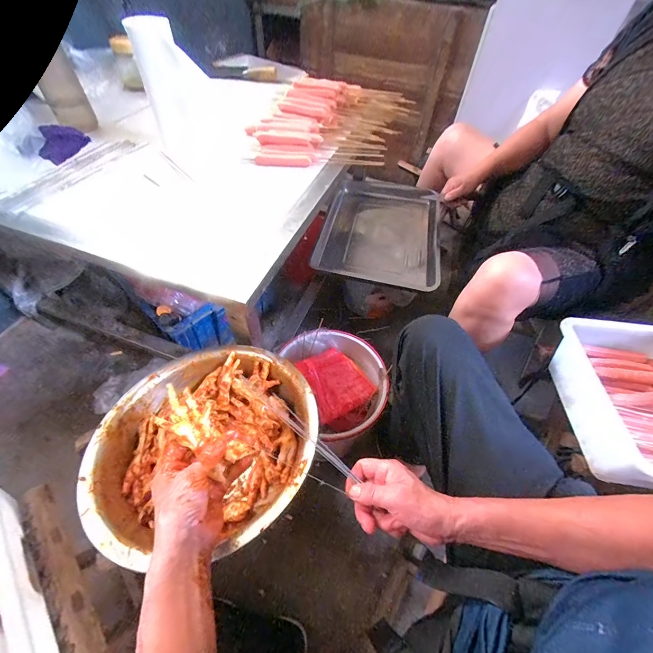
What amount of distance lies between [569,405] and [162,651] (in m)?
0.65

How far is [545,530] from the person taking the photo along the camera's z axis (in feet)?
1.05

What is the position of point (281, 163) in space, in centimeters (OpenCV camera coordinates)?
(-9.1, -33.1, 63.3)

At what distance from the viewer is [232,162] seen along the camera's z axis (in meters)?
0.62

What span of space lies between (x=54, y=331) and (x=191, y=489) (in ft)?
3.16

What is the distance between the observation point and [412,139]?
1.32 m

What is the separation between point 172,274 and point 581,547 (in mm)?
602

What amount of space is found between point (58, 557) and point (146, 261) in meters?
0.45

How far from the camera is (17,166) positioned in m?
0.56

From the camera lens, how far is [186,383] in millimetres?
548

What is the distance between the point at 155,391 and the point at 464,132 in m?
1.04

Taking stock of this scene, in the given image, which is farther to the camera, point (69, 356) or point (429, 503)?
point (69, 356)

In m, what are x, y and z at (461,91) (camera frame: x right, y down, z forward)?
(0.515, -0.899, 1.197)

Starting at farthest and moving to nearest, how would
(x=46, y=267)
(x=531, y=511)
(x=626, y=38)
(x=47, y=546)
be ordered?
(x=46, y=267) > (x=626, y=38) > (x=47, y=546) > (x=531, y=511)

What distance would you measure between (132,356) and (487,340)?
94.6cm

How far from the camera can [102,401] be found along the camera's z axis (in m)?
0.75

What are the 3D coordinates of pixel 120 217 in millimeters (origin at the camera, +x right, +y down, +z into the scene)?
(-354, -188, 536)

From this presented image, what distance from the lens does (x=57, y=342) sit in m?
0.94

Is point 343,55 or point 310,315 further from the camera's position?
point 343,55

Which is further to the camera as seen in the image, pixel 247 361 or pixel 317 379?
pixel 317 379

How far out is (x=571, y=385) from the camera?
55.9 cm

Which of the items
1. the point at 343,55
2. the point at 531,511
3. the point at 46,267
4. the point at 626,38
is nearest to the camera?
the point at 531,511

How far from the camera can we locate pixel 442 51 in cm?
116.7
